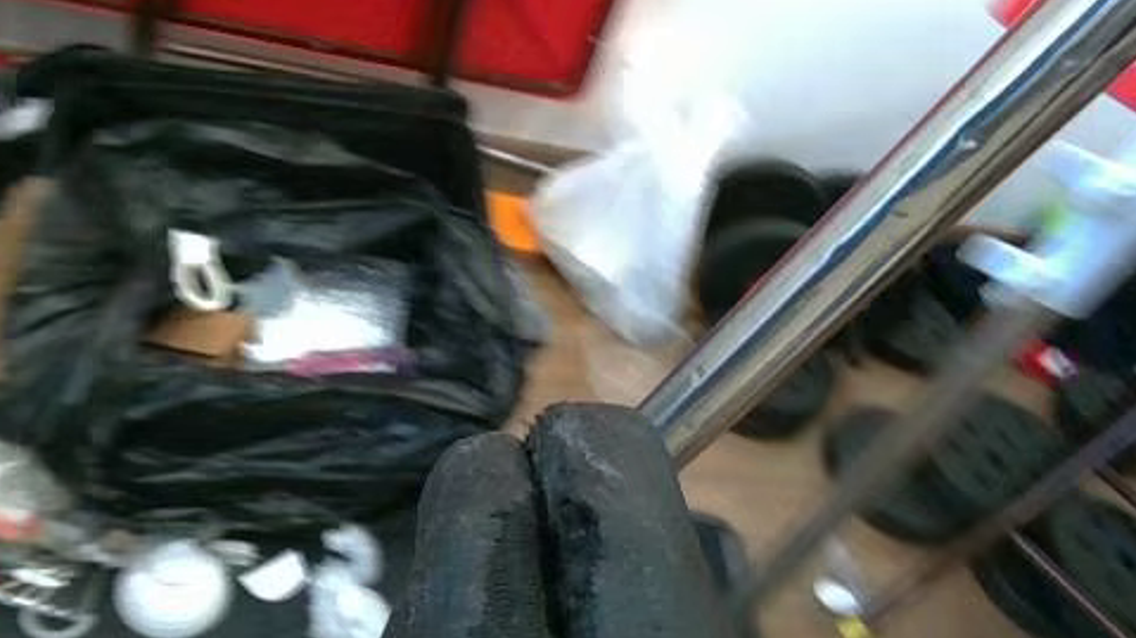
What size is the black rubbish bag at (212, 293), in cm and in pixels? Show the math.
Actual span ≈ 46.1 cm
Edge pixels: (19, 271), (525, 330)
Span in pixels = √((525 - 19)² + (330 - 271)²) = 509 px
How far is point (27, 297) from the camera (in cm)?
79.7
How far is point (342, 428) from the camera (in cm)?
88.3
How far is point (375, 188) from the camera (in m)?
1.009
